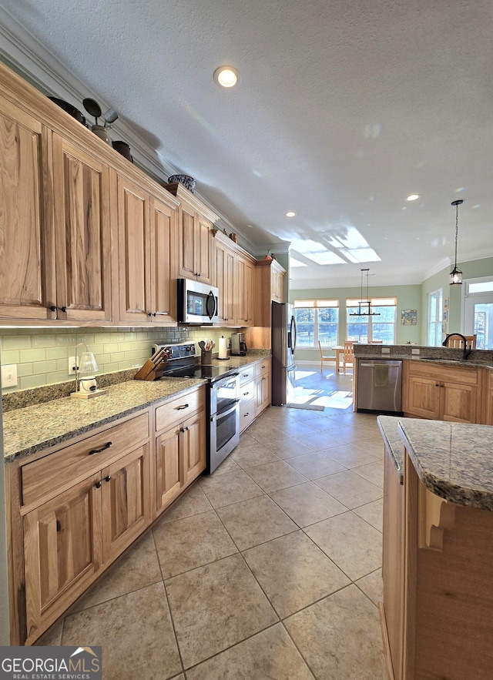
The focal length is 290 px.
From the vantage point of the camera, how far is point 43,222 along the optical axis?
1.37m

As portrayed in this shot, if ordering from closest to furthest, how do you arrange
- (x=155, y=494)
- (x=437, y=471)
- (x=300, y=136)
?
1. (x=437, y=471)
2. (x=155, y=494)
3. (x=300, y=136)

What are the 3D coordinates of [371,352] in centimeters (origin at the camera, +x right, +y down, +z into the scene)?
(215, 21, 489)

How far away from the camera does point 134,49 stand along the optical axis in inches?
63.0

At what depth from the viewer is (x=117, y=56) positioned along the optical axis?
1645 millimetres

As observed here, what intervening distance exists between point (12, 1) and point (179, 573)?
3.02 metres

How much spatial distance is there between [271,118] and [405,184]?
73.7 inches

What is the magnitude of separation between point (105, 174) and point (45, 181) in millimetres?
461

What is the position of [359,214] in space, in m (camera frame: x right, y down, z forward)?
(1.58, -1.76, 4.00)

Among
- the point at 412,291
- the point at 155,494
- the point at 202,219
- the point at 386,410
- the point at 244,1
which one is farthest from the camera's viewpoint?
the point at 412,291

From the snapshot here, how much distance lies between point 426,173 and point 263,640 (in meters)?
3.89

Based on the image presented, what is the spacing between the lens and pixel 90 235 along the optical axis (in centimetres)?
165

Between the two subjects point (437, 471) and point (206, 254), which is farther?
point (206, 254)

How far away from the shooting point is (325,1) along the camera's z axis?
1.35 meters

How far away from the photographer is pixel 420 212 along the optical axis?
3.97 meters

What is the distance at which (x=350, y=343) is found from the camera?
8.32m

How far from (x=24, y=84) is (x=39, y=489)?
1.71 metres

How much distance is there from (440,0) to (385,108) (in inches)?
26.9

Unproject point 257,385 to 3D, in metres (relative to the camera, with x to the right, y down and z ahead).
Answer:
(0.16, 0.66, 4.12)

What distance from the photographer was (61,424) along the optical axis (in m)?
1.30

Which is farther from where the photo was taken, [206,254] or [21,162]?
[206,254]

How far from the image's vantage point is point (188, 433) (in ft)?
7.38

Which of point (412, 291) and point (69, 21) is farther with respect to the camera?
point (412, 291)
